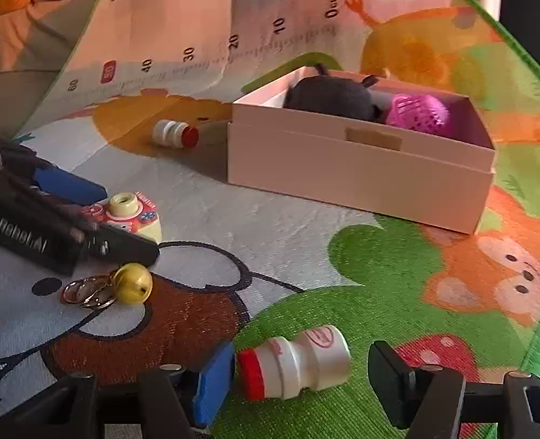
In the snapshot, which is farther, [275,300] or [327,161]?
[327,161]

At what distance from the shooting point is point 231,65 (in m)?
0.667

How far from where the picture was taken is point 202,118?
0.466 metres

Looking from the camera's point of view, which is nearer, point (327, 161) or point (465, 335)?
point (465, 335)

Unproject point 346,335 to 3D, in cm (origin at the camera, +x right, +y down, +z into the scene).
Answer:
(3.7, 5.6, 18.6)

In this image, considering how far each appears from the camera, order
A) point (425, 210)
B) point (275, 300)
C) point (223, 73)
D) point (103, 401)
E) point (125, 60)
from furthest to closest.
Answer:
point (125, 60), point (223, 73), point (425, 210), point (275, 300), point (103, 401)

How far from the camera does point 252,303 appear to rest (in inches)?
8.03

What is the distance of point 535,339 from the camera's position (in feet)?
0.584

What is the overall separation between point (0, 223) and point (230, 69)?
591 millimetres

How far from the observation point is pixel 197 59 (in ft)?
2.320

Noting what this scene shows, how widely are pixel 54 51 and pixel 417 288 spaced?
1.570 m

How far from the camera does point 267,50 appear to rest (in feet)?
2.075

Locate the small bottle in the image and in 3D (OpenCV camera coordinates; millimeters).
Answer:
(294, 361), at (8, 46, 126)

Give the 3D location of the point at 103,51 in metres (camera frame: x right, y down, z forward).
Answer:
(-0.372, -0.375, 0.783)

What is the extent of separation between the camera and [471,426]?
13.7 centimetres

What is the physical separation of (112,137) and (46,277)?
0.758 ft

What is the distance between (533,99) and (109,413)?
537 mm

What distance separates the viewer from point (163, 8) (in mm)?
724
